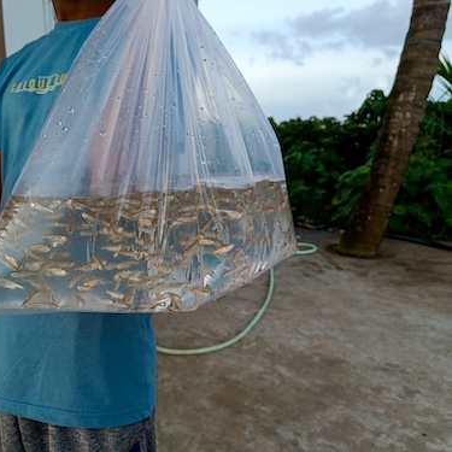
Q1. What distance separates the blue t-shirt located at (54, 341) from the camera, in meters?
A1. 0.975m

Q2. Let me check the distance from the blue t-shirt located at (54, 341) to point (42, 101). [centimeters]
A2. 40.0cm

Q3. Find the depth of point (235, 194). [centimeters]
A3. 90.3cm

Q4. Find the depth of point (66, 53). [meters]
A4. 1.002m

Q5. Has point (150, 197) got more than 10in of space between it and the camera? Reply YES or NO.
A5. YES

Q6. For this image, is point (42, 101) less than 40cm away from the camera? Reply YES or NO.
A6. NO

